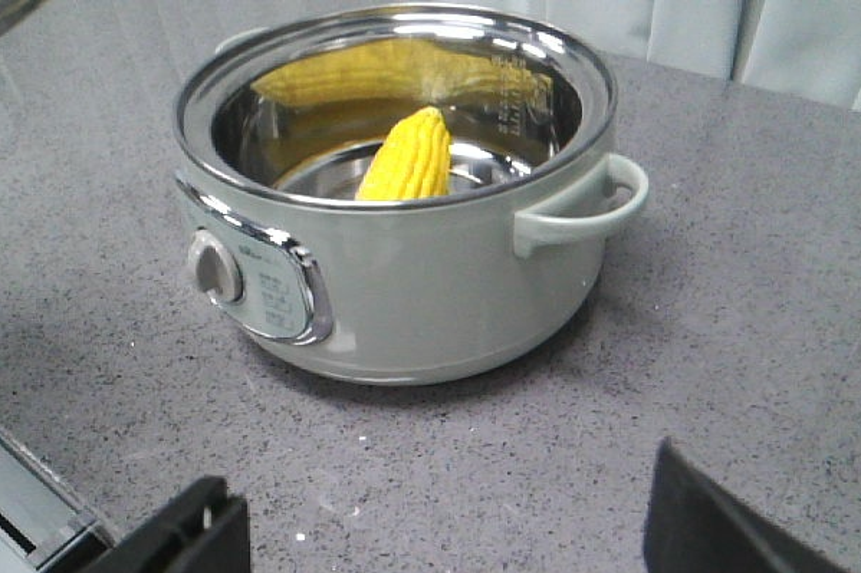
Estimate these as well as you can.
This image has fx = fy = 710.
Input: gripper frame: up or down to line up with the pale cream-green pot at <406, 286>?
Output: down
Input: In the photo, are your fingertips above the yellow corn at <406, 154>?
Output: no
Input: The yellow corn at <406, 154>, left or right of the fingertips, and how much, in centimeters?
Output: left by 2.0 cm
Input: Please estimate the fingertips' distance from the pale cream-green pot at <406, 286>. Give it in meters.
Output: approx. 0.222 m
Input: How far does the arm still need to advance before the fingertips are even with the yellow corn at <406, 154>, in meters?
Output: approx. 0.332 m
